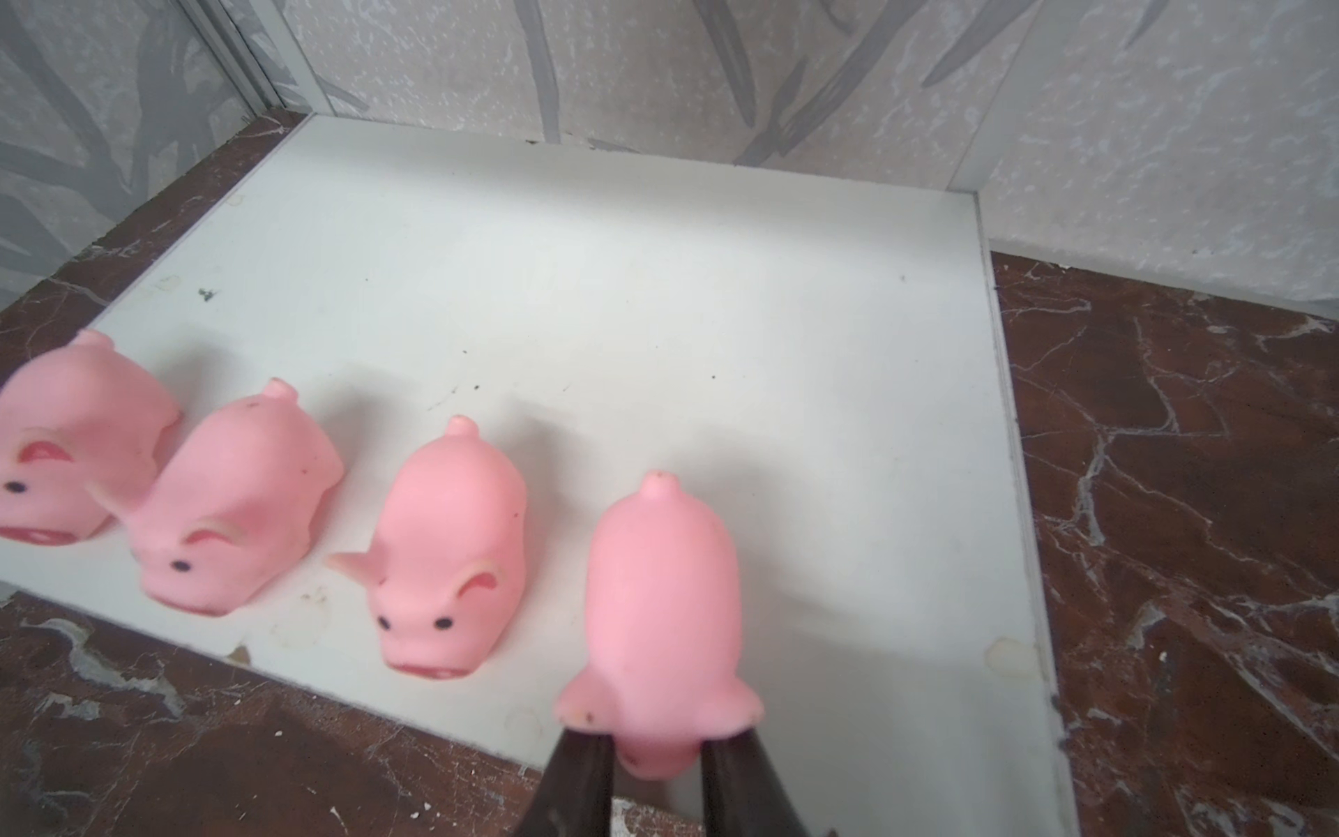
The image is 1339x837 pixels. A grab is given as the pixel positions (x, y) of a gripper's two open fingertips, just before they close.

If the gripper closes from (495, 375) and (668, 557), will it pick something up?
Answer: No

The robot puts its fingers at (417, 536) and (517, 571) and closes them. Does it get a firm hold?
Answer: No

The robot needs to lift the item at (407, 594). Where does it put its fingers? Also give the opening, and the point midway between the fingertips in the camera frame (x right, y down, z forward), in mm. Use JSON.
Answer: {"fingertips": [[368, 518], [575, 592]], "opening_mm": 55, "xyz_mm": [-44, 29, 111]}

